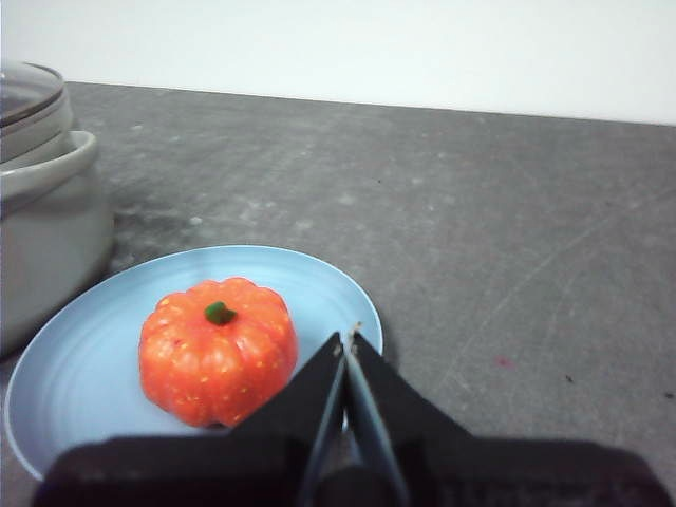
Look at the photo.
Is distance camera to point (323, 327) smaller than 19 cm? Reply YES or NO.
NO
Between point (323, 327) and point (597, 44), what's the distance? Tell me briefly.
Somewhere around 57.1 cm.
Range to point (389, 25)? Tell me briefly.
Around 69.6 cm.
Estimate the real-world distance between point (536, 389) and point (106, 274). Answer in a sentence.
My estimate is 31.6 cm.
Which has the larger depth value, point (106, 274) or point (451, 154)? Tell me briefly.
Farther: point (451, 154)
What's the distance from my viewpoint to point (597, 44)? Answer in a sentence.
It's roughly 63.0 cm from the lens.
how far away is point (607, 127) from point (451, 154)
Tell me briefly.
Just about 24.0 cm.
